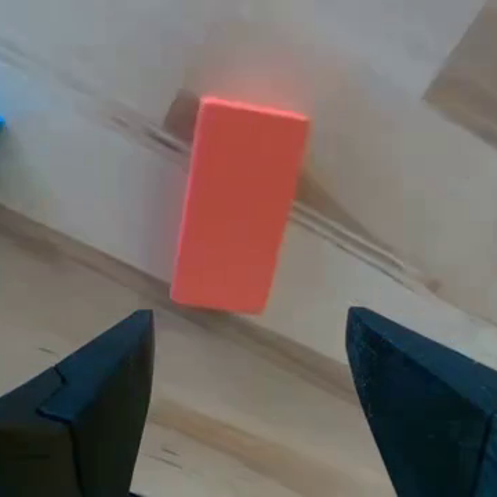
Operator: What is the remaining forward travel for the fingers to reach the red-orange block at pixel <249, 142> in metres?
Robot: 0.026 m
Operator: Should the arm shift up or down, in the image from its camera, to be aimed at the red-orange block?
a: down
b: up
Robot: b
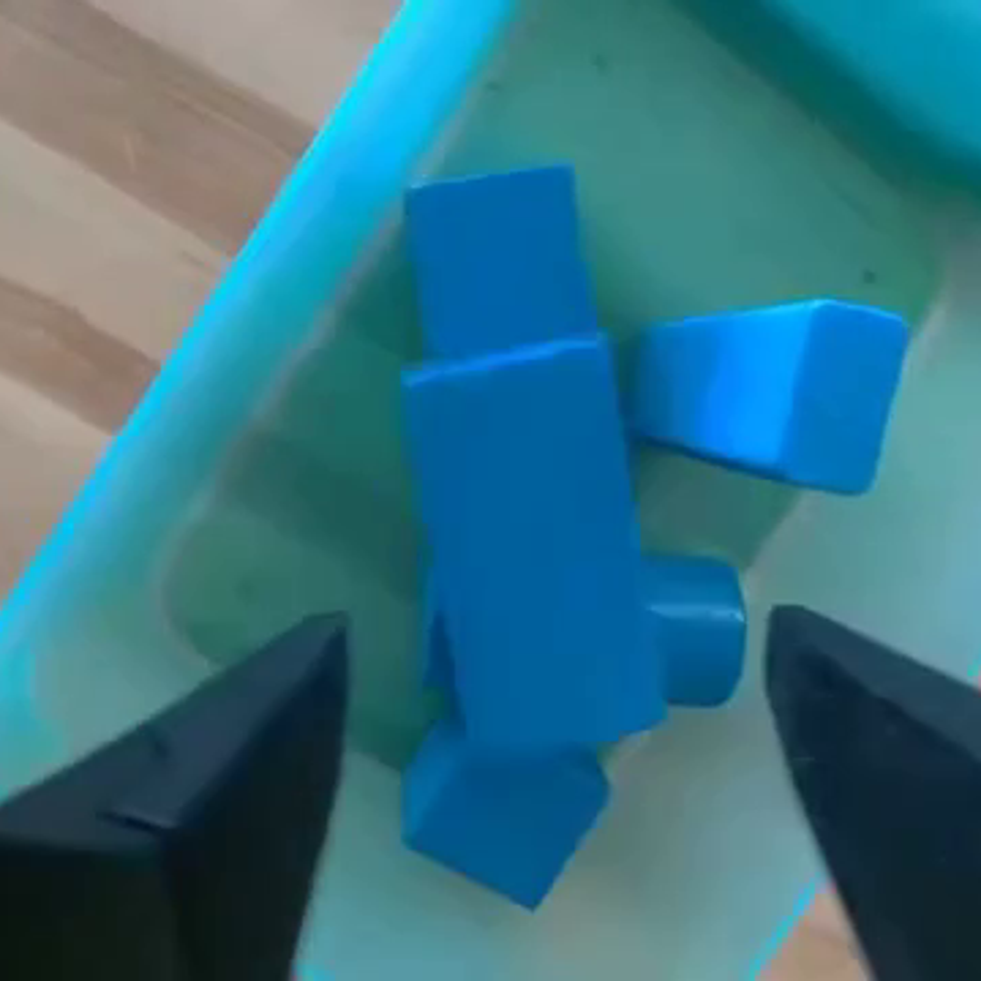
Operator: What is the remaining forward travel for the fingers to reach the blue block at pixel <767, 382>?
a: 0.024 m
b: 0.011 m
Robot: a
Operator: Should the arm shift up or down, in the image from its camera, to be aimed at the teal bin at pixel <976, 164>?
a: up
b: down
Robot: a
